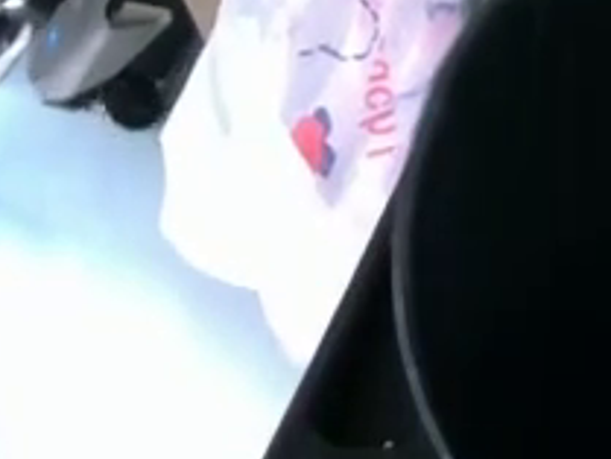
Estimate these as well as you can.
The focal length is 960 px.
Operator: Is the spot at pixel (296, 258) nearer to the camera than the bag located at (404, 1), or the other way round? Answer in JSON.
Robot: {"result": "spot at pixel (296, 258)"}
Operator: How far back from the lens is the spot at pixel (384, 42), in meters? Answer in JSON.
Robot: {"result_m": 0.394}
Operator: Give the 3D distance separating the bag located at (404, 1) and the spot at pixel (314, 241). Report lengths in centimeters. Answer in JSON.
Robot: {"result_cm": 13.5}
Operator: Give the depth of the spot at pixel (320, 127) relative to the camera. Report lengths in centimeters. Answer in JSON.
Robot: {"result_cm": 38.5}
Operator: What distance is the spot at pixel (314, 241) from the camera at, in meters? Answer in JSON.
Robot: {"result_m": 0.308}
